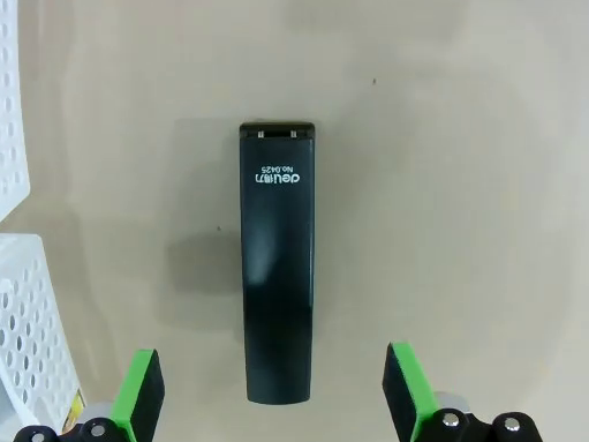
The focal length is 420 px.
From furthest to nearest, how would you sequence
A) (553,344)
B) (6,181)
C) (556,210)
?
(553,344)
(556,210)
(6,181)

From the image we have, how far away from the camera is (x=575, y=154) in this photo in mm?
186

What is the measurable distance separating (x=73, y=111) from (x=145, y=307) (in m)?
0.107

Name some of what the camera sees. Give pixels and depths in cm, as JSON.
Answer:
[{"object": "bare tan tabletop", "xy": [498, 126], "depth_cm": 18.1}, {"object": "slim black rectangular stapler", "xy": [277, 263], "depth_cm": 15.4}]

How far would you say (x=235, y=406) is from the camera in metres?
0.238

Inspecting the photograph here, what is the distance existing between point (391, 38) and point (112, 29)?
121mm

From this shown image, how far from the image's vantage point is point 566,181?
0.192 metres

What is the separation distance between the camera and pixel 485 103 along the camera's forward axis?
6.96 inches

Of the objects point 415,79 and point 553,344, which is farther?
point 553,344

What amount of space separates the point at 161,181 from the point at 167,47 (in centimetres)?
6.1

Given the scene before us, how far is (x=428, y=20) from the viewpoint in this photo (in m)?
0.163

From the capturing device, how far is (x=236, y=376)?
22.8cm

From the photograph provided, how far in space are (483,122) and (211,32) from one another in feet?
0.424

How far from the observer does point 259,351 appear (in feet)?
0.530

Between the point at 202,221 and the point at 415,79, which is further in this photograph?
the point at 202,221

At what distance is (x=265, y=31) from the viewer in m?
0.164

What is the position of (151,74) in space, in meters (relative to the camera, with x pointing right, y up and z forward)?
(-0.061, 0.064, 0.167)

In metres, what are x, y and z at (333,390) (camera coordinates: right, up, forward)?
(0.024, -0.100, 0.235)
